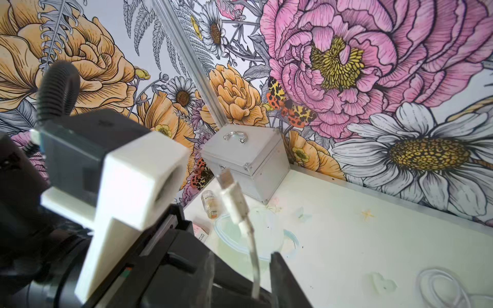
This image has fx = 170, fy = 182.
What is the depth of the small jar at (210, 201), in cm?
55.7
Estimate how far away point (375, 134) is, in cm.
36.1
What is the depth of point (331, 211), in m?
0.45
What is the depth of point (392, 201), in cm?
41.1
